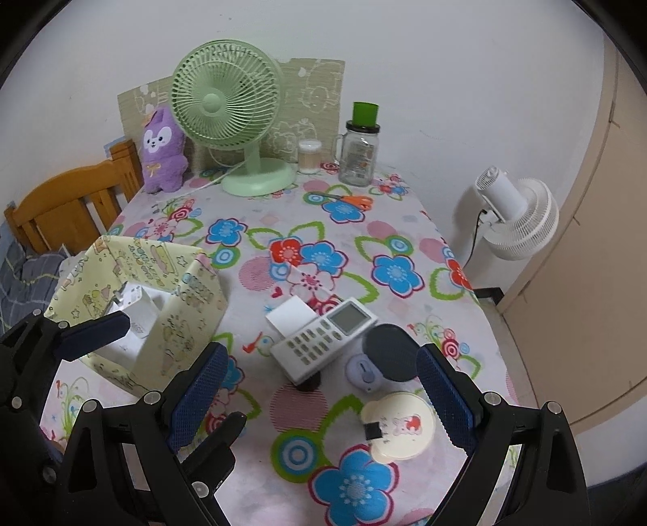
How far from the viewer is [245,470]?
6.89 inches

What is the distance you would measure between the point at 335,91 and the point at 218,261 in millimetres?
473

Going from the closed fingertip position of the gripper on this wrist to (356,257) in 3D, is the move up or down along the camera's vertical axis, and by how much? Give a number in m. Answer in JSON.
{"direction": "up", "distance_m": 0.066}

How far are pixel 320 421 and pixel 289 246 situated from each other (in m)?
0.25

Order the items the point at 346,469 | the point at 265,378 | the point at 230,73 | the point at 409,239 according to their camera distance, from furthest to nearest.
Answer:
the point at 409,239 → the point at 230,73 → the point at 265,378 → the point at 346,469

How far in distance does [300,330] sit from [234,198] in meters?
0.34

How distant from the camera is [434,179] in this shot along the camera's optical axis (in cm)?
66.7

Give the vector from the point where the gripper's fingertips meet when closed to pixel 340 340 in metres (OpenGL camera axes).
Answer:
(0.019, -0.029, -0.123)

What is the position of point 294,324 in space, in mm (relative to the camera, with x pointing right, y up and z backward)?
(-28, -50, -264)

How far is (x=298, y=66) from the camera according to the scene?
0.42 meters

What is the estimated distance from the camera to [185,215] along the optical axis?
0.43 m

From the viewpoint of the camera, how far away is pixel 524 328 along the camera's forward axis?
97.8cm

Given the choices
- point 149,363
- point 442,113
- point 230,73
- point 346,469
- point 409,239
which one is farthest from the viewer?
point 442,113

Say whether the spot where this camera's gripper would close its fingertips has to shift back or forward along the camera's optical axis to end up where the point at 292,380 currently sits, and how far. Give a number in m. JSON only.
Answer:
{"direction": "forward", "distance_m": 0.094}

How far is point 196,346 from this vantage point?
229mm

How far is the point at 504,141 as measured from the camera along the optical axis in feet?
1.77

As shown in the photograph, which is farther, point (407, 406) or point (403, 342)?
point (403, 342)

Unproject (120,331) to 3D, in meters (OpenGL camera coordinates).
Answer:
(-0.127, -0.034, -0.116)

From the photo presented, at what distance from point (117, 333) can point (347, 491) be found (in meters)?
0.23

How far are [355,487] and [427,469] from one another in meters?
0.07

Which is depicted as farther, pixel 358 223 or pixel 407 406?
pixel 358 223

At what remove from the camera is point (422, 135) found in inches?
22.14

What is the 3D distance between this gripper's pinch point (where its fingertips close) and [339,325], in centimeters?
13.9

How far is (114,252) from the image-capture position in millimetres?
257

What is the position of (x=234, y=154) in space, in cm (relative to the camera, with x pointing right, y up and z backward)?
(-22.7, 31.9, -56.6)

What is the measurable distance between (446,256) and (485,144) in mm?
506

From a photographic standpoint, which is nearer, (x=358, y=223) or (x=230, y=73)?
(x=230, y=73)
